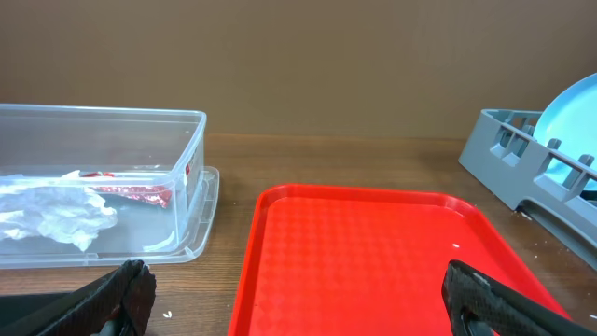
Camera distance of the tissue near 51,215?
0.303 m
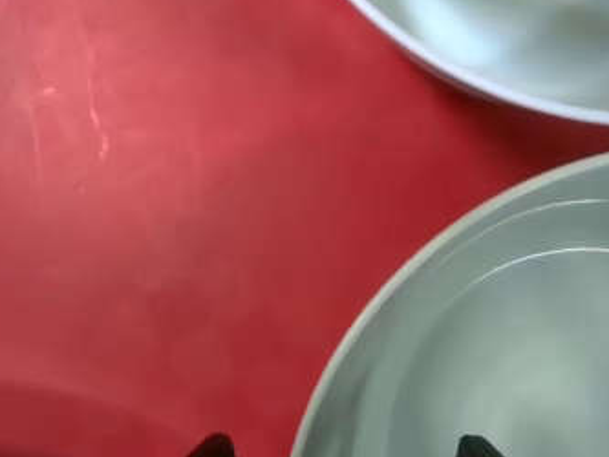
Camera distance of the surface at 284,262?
0.131 m
